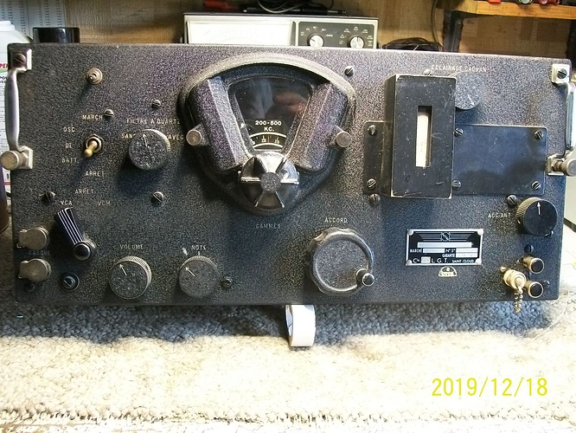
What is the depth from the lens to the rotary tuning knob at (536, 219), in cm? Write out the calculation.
Edges: (515, 215), (557, 215)
Physical size parallel to the image plane: about 3.6 cm
Size in pixels = 557 - 515 = 42 px
Focal length: about 600 px
Distance from the camera = focal length * physical size / size in pixels = 600 * 3.6 / 42 = 51.4 cm
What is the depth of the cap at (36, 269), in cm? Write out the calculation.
Edges: (18, 270), (51, 270)
Physical size parallel to the image plane: about 2.7 cm
Size in pixels = 51 - 18 = 33 px
Distance from the camera = focal length * physical size / size in pixels = 600 * 2.7 / 33 = 49.1 cm
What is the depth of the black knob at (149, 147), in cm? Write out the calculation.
Edges: (127, 150), (170, 150)
Physical size parallel to the image plane: about 3.4 cm
Size in pixels = 170 - 127 = 43 px
Distance from the camera = focal length * physical size / size in pixels = 600 * 3.4 / 43 = 47.4 cm
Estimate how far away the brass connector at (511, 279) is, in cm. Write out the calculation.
Edges: (500, 270), (526, 281)
Physical size parallel to the image plane: about 2.6 cm
Size in pixels = sqrt((526 - 500)^2 + (281 - 270)^2) = 28 px
Distance from the camera = focal length * physical size / size in pixels = 600 * 2.6 / 28 = 55.7 cm
